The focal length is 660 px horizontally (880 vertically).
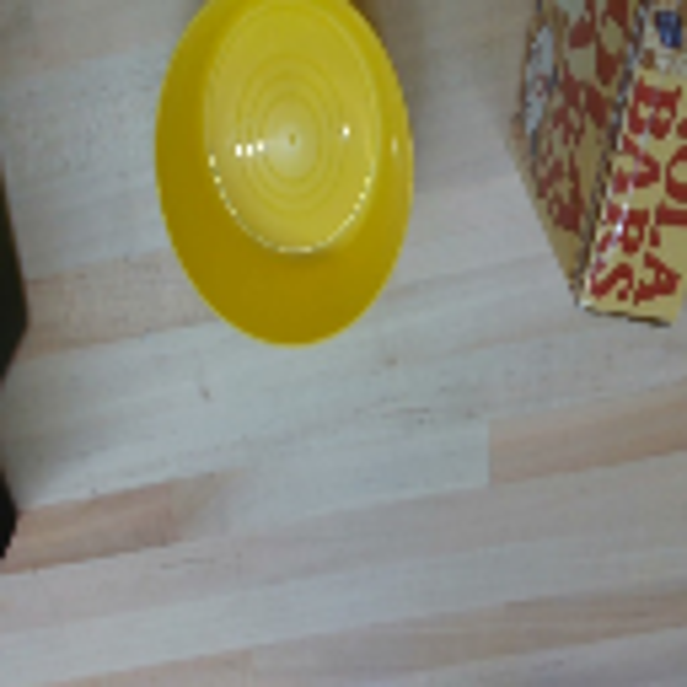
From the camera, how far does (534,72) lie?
308 millimetres

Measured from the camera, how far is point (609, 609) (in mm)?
443

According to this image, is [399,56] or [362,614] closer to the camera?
[399,56]

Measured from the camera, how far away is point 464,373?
1.249 ft

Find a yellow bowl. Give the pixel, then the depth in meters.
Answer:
(281, 169), 0.338 meters

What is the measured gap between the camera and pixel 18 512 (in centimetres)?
41.5

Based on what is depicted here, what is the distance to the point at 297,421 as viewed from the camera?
0.392 meters

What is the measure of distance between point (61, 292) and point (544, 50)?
0.862 feet

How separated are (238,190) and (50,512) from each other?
202 millimetres

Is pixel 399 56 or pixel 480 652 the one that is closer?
pixel 399 56

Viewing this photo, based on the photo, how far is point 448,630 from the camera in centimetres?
45.0

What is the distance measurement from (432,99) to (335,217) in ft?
0.214

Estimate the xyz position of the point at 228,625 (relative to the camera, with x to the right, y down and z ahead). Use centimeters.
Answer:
(-7.8, 14.3, 44.8)

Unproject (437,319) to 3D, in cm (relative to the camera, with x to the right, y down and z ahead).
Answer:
(5.2, -0.9, 36.9)

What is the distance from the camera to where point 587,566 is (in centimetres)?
43.0

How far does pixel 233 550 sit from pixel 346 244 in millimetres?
175

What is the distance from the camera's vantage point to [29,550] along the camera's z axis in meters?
0.425
